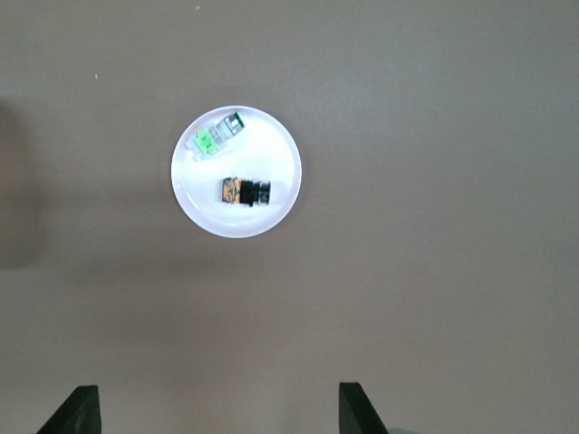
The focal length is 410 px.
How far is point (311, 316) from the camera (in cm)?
64.0
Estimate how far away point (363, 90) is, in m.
0.558
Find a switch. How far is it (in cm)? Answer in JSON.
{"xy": [247, 191], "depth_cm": 57.3}
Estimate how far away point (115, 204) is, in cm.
60.9
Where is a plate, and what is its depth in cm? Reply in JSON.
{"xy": [263, 148], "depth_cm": 58.0}
